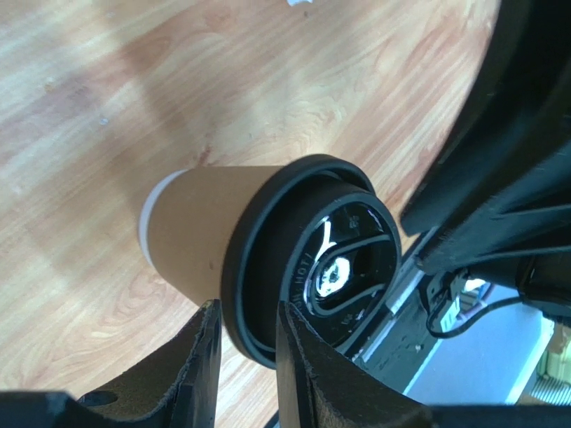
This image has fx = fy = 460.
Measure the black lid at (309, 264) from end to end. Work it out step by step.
Physical size ≈ 8.7 cm
Edge pixels: (258, 361), (359, 170)
Size in pixels = √((359 − 258)² + (361 − 170)²) = 216 px
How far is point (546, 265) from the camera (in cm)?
42.7
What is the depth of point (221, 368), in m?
0.300
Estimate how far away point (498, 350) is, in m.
0.714
